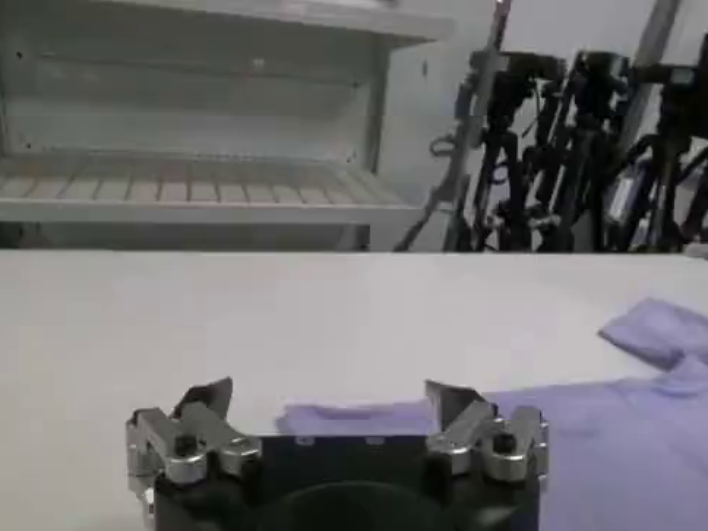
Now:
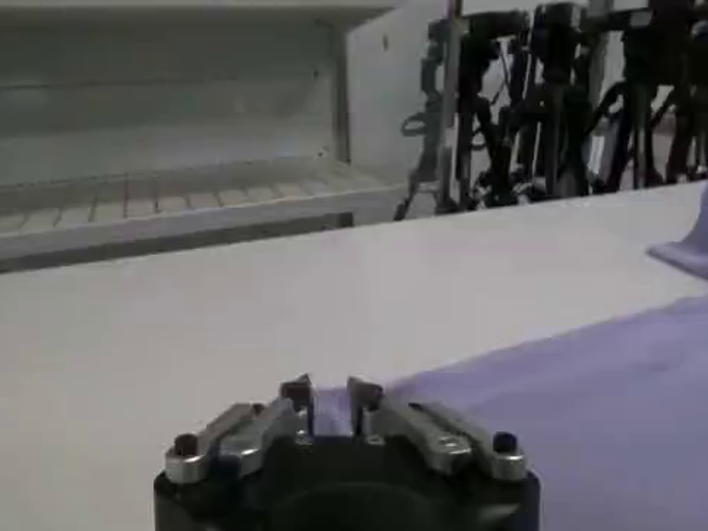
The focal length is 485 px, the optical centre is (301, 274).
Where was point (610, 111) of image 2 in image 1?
[638, 161]
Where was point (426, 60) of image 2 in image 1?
[464, 86]
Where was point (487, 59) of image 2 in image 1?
[522, 96]
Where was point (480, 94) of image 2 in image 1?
[510, 128]
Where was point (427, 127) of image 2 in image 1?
[453, 152]
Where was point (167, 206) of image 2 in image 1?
[198, 195]
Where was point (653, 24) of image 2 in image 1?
[694, 83]
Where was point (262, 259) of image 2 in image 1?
[275, 271]
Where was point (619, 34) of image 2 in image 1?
[659, 87]
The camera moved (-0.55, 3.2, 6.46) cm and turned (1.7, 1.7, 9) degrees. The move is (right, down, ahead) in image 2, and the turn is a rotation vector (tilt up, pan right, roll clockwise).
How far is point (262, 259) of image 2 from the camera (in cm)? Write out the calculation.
Same point in image 1: (275, 271)
Lens distortion: small
With the camera's turn undone = (275, 271) rotated by (-1.7, -1.7, -9) degrees = (262, 291)
Disparity in y = 291 - 259 = 32 px
Pixels from centre = 291 - 274 = 17 px
Depth = (focal length * move down - pixels from centre * move ahead) / disparity = (485 * 3.2 - 17 * 6.46) / 32 = (1552 - 109.82) / 32 = 1442.18 / 32 = 45.1 cm
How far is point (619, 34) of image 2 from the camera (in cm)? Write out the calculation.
Same point in image 1: (659, 87)
Lens distortion: small
With the camera's turn undone = (659, 87) rotated by (-1.7, -1.7, -9) degrees = (602, 56)
Disparity in y = 56 - 34 = 22 px
Pixels from centre = 56 - 274 = -218 px
Depth = (focal length * move down - pixels from centre * move ahead) / disparity = (485 * 3.2 - (-218) * 6.46) / 22 = (1552 - (-1408.28)) / 22 = 2960.28 / 22 = 134.6 cm
